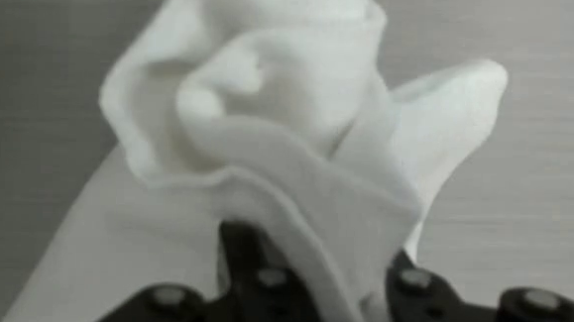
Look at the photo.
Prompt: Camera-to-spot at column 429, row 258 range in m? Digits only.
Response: 0.362

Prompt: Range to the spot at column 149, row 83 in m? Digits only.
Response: 0.155

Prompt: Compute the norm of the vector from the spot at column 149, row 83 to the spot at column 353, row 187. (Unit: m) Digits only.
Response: 0.050

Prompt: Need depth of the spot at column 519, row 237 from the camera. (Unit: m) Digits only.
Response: 0.369

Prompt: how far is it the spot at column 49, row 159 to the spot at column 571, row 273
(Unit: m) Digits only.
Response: 0.261

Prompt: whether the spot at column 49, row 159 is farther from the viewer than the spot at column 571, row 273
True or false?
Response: false

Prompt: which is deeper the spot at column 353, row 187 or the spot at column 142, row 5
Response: spot at column 142, row 5

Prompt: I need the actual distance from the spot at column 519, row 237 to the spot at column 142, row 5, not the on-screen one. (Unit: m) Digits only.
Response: 0.214

